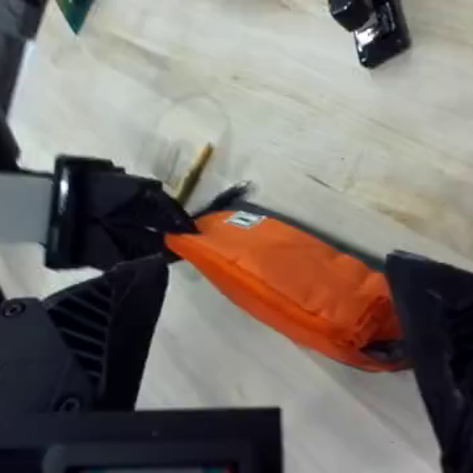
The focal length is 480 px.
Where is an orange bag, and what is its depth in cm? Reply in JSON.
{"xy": [304, 287], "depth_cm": 32.5}
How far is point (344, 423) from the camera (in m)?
0.38
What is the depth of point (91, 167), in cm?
42.7
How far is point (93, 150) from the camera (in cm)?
71.9
